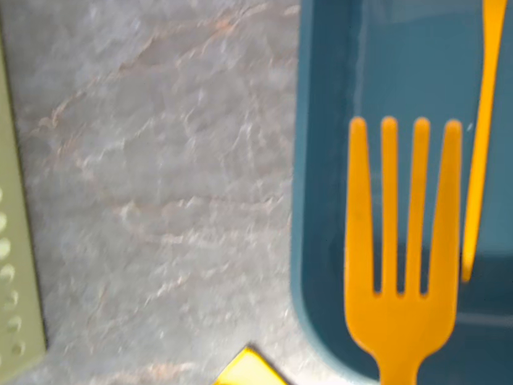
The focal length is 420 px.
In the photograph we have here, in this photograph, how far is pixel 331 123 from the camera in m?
0.209

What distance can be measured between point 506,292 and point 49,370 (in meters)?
0.306

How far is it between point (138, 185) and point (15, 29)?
112mm

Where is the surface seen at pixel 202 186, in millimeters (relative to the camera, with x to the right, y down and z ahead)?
(-29, -3, 281)

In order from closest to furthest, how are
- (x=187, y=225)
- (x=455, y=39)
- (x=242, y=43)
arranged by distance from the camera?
(x=455, y=39)
(x=242, y=43)
(x=187, y=225)

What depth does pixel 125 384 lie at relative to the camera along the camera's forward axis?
317 millimetres

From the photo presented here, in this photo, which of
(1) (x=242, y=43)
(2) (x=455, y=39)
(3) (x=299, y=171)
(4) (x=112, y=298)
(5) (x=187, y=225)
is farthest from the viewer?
(4) (x=112, y=298)

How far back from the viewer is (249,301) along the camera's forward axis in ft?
0.910

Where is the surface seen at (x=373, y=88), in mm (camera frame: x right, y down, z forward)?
(66, -55, 228)

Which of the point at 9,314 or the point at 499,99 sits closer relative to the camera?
the point at 499,99

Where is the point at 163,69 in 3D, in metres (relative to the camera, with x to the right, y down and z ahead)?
(-0.050, -0.069, 0.281)

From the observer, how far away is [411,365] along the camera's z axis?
7.9 centimetres

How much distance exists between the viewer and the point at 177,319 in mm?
297

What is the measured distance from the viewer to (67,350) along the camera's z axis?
1.082ft

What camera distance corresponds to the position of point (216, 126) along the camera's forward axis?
273 millimetres

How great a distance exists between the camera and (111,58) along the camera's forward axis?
0.960 feet

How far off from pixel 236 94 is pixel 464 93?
134 mm

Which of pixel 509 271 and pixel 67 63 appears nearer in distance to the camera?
pixel 509 271

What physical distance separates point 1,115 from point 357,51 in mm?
215

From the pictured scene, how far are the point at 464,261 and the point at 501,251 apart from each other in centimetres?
2.2

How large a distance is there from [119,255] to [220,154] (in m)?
0.093

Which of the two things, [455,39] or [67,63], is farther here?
[67,63]

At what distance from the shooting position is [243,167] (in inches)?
10.61
